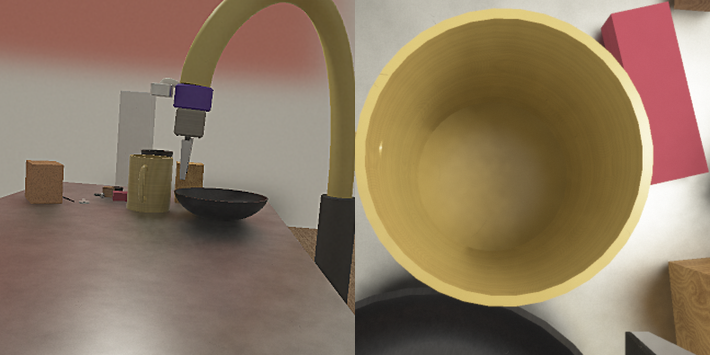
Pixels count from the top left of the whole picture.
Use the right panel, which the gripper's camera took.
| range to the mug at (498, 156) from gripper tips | 4.0 inches |
